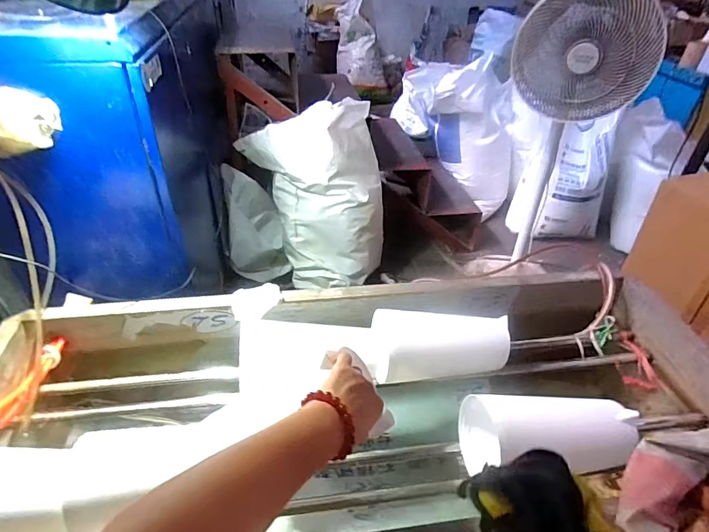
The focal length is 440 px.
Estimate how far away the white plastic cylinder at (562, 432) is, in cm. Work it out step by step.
Opposite edges: (457, 434), (638, 431)
Physical size ≈ 27.8 cm
Size in the image = √((638 - 457)² + (434 - 431)²) = 181 px
Depth = focal length × physical size / size in the image = 440 × 27.8 / 181 = 67.6 cm
